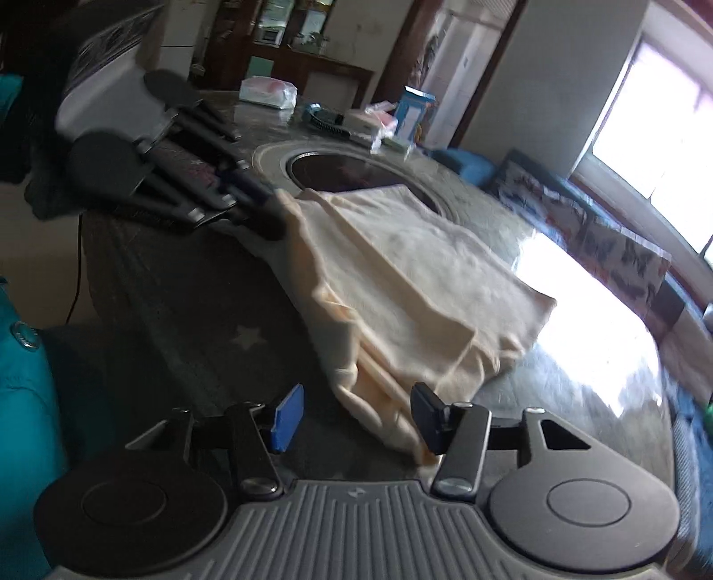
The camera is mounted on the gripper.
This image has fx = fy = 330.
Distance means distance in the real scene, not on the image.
the spot at (395, 366) to the spot at (448, 497) straight line = 16 centimetres
the spot at (540, 457) to the spot at (350, 365) straight line = 13 centimetres
the spot at (602, 112) to the spot at (316, 399) straight line = 240 centimetres
the spot at (448, 497) camera range = 5 centimetres
the spot at (602, 112)/the spot at (395, 366) closer to camera = the spot at (395, 366)
